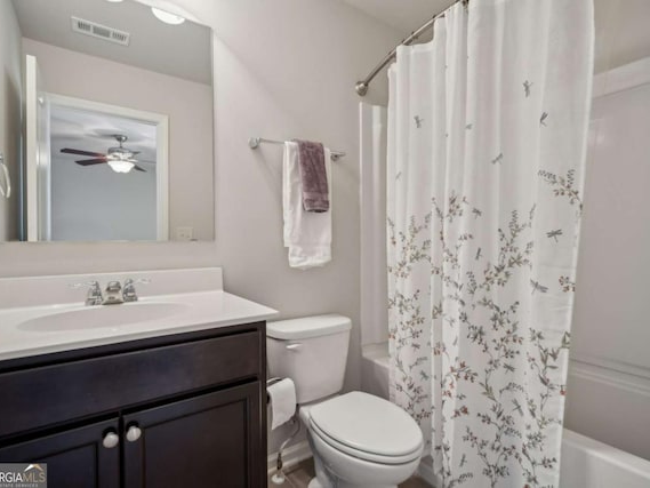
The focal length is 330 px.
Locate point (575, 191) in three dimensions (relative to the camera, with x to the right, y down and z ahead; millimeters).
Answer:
(718, -151, 911)

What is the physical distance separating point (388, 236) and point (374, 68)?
3.57 ft

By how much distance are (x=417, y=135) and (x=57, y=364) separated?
144 centimetres

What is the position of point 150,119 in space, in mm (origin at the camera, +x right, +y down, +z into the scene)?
(-706, -505, 1368)

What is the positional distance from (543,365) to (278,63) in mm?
1691

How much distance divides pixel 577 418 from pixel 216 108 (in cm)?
219

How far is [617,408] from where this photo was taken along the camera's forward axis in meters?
1.40

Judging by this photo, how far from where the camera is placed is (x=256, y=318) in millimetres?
1042

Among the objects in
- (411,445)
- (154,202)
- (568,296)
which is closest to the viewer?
(568,296)

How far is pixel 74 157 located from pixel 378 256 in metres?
1.47

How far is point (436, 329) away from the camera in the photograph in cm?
135

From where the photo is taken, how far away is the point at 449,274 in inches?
48.7

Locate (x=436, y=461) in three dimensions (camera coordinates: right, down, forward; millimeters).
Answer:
(468, 902, 1346)

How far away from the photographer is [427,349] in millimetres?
1468

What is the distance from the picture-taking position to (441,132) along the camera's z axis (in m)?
1.33

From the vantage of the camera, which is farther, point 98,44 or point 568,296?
point 98,44

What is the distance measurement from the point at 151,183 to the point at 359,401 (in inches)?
49.8

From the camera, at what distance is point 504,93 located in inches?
43.3

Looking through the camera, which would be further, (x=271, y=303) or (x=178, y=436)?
(x=271, y=303)

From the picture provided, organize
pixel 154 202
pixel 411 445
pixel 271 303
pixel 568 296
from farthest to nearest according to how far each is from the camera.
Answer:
pixel 271 303 > pixel 154 202 > pixel 411 445 > pixel 568 296

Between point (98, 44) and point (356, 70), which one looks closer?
point (98, 44)

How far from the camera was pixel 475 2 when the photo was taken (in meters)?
1.11

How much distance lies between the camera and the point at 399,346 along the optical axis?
1.53 metres
